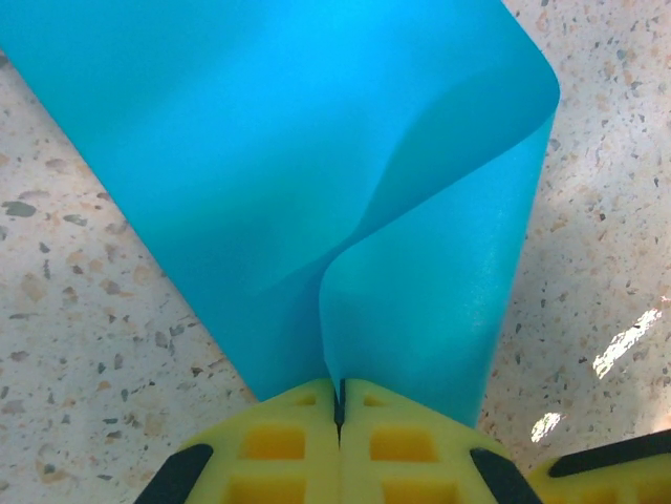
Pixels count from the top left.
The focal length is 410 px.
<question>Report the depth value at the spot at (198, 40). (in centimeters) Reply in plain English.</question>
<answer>Depth: 8.0 cm.</answer>
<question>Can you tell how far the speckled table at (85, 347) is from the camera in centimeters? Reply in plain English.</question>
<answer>Estimated at 8.0 cm.</answer>
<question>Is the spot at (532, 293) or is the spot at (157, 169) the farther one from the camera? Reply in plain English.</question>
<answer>That would be the spot at (532, 293).</answer>
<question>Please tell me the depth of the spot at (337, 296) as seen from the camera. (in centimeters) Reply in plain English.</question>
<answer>The depth is 9.2 cm.</answer>
